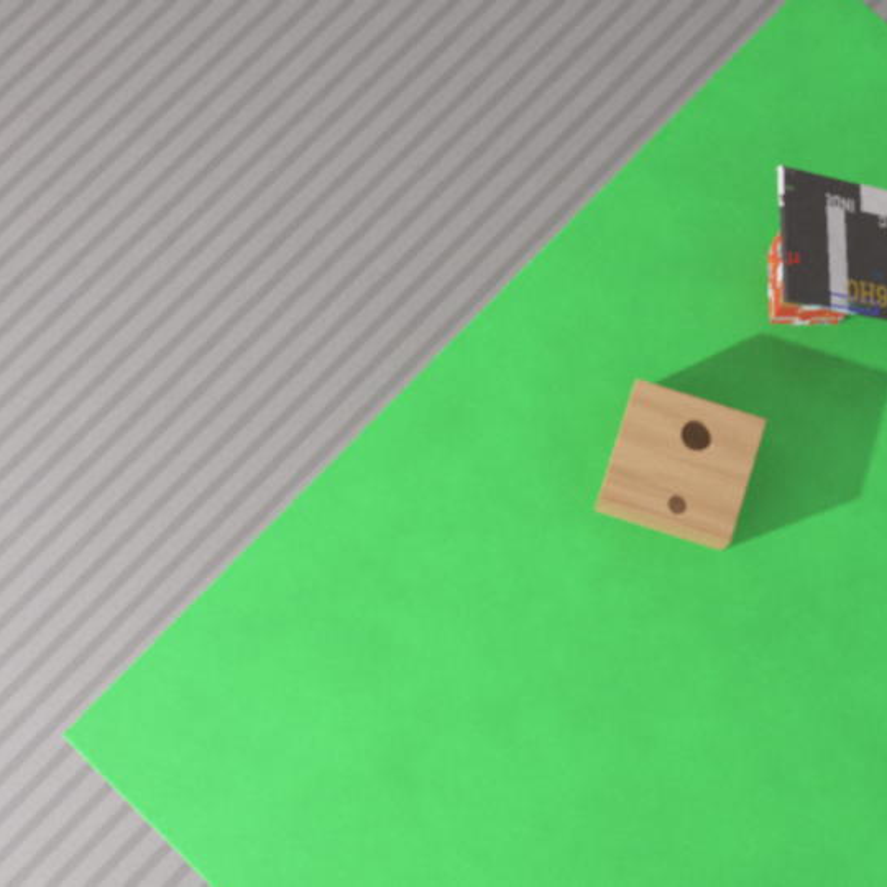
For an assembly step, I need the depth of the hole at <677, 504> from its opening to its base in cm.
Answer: 0.7
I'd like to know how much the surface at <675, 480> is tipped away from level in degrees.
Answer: 0
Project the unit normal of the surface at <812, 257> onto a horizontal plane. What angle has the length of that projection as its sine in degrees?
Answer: 31
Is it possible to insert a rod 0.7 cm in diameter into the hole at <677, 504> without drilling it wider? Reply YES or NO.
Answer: YES
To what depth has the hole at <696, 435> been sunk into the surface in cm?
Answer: 2.7
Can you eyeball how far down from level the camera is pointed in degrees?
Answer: 79
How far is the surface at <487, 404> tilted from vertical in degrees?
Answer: 90
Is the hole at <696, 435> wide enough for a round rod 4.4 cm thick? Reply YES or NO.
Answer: NO
